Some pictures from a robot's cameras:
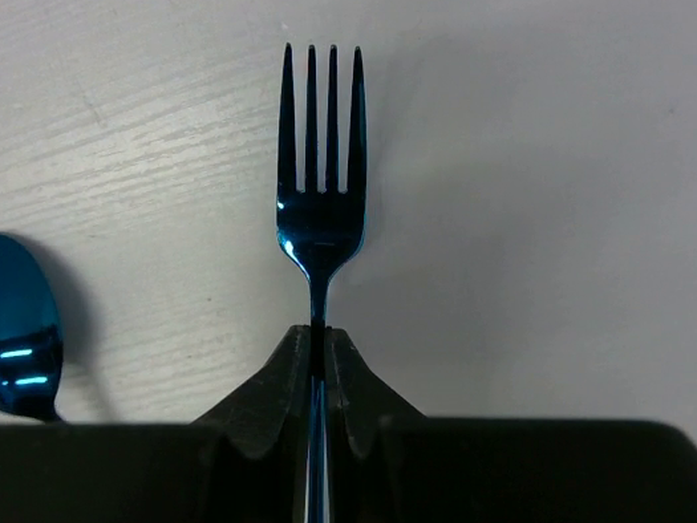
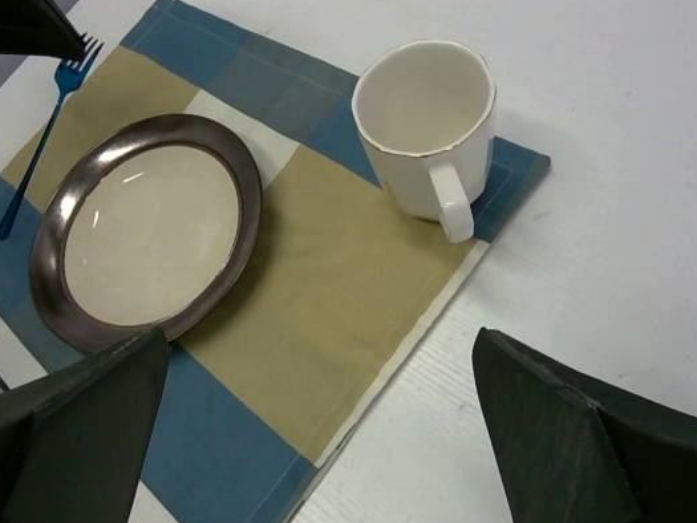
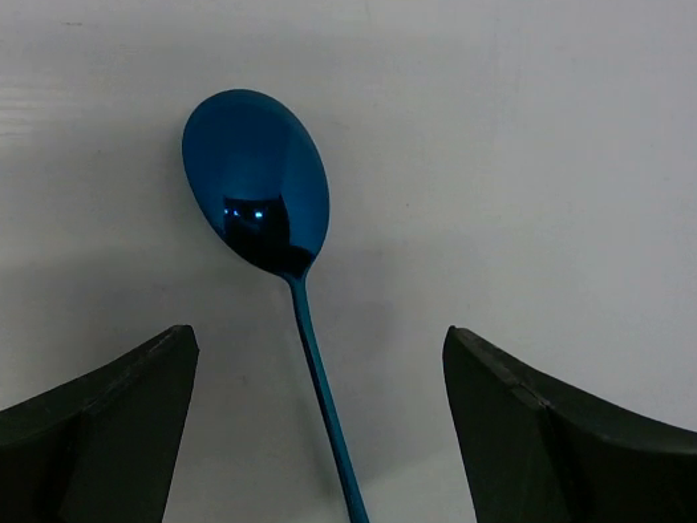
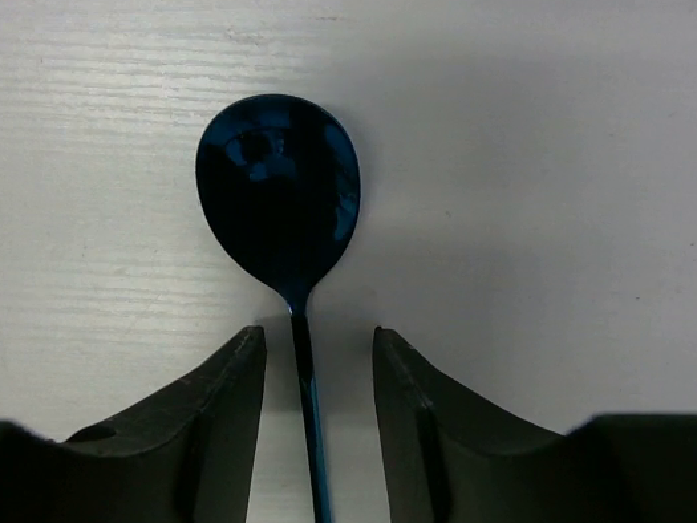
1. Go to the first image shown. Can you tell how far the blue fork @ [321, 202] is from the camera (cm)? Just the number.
13.8
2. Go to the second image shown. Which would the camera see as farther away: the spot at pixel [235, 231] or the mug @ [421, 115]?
spot at pixel [235, 231]
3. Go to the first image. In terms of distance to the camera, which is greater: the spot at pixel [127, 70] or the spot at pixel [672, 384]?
spot at pixel [672, 384]
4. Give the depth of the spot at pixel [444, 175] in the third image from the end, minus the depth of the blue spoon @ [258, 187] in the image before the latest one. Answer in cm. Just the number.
14.9
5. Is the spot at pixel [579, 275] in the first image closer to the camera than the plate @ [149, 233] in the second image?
Yes
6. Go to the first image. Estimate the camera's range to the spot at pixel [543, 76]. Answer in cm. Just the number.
14.7
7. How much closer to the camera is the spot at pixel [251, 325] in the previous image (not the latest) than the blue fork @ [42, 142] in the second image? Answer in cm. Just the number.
36.2
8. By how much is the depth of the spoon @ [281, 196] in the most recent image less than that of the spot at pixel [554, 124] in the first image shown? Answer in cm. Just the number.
2.1
